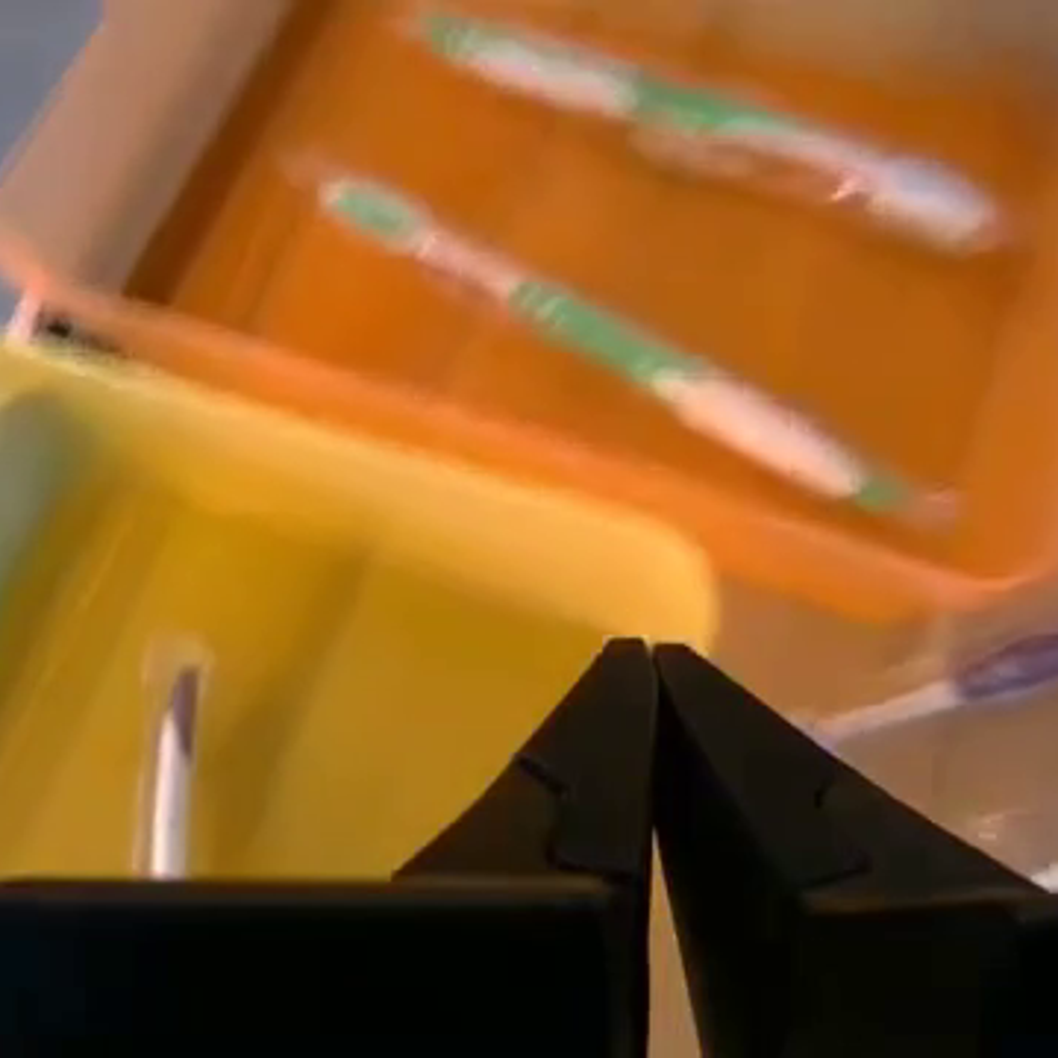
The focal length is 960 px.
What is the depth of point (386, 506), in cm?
22.9
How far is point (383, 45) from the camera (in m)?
0.308
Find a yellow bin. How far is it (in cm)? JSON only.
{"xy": [101, 524], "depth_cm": 26.2}
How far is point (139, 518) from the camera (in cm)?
26.3
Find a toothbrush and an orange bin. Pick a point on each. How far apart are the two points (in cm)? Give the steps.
Toothbrush: pixel (721, 409), depth ≈ 25.2 cm
Orange bin: pixel (944, 354), depth ≈ 26.1 cm
Difference across the image ≈ 6.5 cm
Depth difference = 26.1 - 25.2 = 0.9 cm
Distance = √(difference across the image² + depth difference²) = √(6.5² + 0.9²) = 6.6 cm
